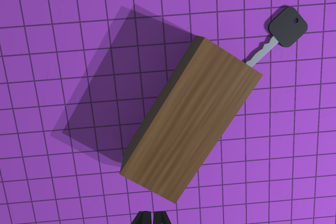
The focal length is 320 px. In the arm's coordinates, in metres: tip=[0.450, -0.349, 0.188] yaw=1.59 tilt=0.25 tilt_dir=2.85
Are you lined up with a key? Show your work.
Key: at (282, 32)
Spot straight below the gripper: (152, 126)
Gap right in the picture ≈ 0.104 m
Gap up in the picture ≈ 0.061 m
Picture right, in the arm's axes = (cos(yaw), sin(yaw)) = (cos(1.59), sin(1.59)) = (-0.019, 1.000)
Picture up, in the arm's axes = (-sin(yaw), cos(yaw)) = (-1.000, -0.019)
Move = gap right × picture right + gap up × picture up = 0.104 × (-0.019, 1.000) + 0.061 × (-1.000, -0.019) = (-0.063, 0.103) m
Target = tip + move = (0.450, -0.349) + (-0.063, 0.103) = (0.387, -0.246) m
Distance to move = √((-0.063)² + 0.103²) = 0.121 m
Lined up (within 0.02 m)? 0.121 ≥ 0.02, so no
